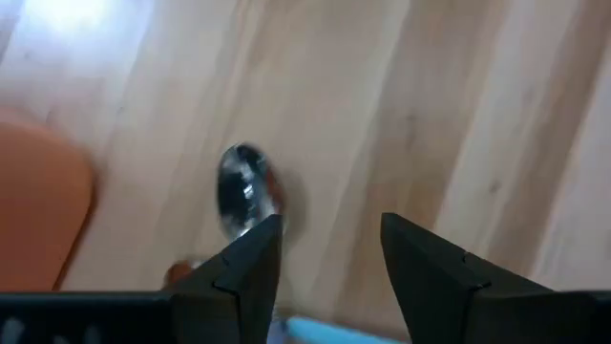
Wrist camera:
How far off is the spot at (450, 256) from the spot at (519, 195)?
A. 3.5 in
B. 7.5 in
A. 3.5 in
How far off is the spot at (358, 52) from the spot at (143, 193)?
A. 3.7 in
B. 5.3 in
B. 5.3 in
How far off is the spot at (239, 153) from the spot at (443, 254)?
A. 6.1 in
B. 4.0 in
B. 4.0 in
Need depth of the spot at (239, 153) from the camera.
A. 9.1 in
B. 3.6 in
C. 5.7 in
C. 5.7 in
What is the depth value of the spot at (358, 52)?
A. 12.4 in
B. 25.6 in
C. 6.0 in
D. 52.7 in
C. 6.0 in
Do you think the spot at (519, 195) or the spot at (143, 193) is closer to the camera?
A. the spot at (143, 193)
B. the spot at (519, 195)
B. the spot at (519, 195)
